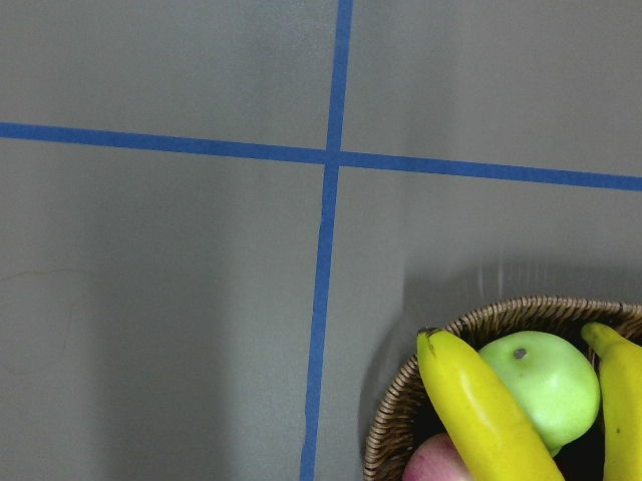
Operator: what depth is the green apple at
Write 'missing' for anything that's not in the picture.
Robot: 10.5 inches
Operator: Point to the red apple, then give the depth in inches. Write 'missing' for anything that's not in the picture.
Robot: (430, 465), 11.1 inches
